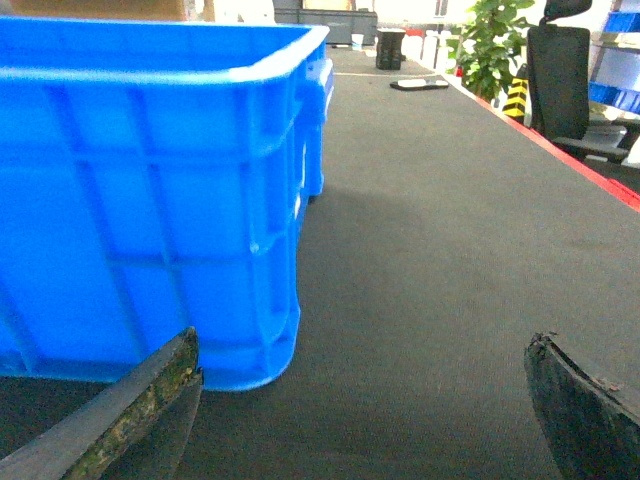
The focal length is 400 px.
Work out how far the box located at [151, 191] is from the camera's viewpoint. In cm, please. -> 15.8cm
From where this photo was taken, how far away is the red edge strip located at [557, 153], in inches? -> 26.3in
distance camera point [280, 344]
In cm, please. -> 23.5cm
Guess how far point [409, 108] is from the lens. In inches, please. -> 36.1in
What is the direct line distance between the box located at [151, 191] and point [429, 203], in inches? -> 14.1in
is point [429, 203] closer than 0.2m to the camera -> No
